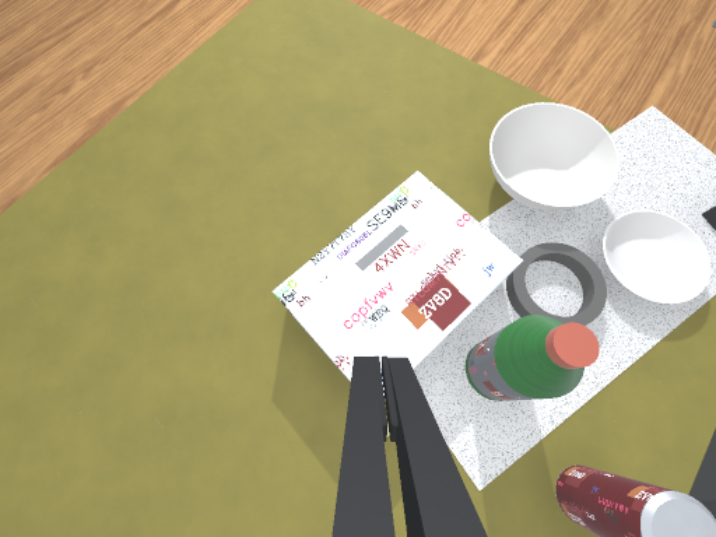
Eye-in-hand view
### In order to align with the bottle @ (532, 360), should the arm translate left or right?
right

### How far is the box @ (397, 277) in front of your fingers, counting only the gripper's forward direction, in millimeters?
252

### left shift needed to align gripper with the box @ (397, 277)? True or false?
False

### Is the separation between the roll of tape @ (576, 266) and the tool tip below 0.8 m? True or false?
True

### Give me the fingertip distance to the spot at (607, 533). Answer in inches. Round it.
12

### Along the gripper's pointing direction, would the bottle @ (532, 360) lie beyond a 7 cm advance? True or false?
True

